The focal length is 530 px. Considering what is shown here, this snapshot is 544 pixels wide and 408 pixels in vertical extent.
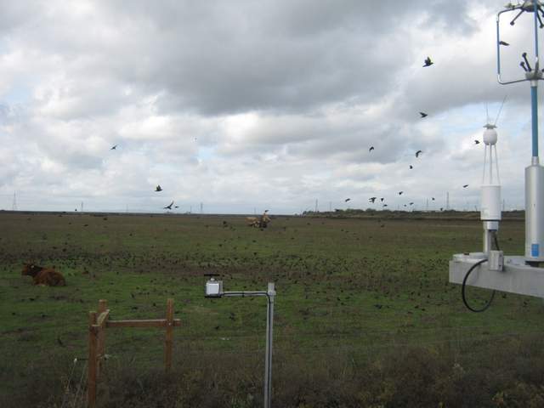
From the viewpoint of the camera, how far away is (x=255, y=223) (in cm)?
6284

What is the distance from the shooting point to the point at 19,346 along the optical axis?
10375 millimetres

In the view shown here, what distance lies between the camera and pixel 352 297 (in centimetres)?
1661

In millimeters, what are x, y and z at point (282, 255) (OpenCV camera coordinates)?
(593, 2872, 29828)

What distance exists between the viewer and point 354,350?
9.45 metres

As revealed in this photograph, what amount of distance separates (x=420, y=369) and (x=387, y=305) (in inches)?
298

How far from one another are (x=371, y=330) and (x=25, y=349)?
720 cm

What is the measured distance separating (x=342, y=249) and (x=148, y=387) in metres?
27.5

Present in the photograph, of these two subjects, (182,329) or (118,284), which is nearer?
(182,329)

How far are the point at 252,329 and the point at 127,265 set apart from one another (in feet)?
44.2

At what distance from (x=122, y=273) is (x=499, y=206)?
18.5 meters

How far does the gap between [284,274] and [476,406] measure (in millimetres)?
14649

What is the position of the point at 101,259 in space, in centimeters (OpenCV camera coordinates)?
(-842, 275, 2639)

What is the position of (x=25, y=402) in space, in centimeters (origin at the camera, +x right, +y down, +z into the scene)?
(-328, 263, 709)

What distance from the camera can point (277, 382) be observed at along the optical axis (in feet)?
25.0

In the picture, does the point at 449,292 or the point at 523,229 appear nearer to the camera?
the point at 449,292

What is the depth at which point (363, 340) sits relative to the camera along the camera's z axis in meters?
11.0

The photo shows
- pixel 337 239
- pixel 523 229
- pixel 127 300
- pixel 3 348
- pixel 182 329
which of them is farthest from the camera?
pixel 523 229

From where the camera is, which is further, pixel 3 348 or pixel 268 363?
pixel 3 348

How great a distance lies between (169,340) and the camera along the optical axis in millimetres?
7504

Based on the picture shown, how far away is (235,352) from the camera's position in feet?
29.5

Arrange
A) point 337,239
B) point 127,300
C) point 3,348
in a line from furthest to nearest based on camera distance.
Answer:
point 337,239
point 127,300
point 3,348

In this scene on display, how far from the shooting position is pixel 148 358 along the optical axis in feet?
31.1
